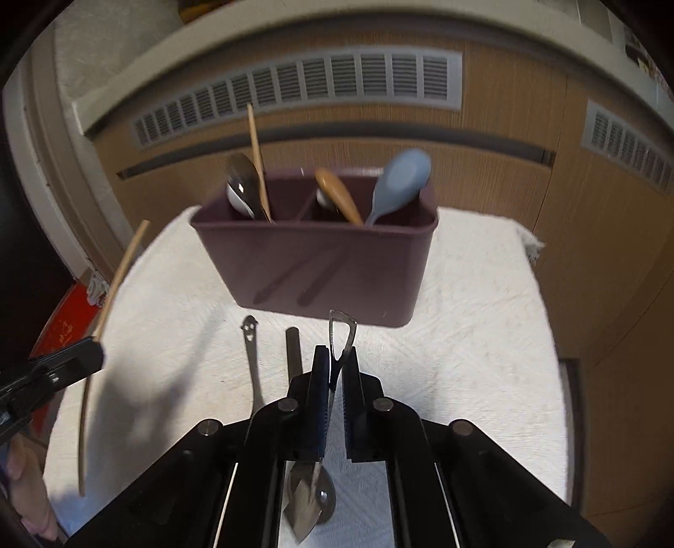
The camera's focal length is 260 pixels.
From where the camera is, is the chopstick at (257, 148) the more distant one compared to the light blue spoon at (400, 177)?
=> yes
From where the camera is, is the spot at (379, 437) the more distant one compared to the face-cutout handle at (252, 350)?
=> no
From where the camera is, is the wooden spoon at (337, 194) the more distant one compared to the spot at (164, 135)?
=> no
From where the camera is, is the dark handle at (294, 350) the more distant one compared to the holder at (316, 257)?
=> yes
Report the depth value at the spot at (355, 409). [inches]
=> 3.0 in
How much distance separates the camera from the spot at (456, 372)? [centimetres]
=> 18.2 cm
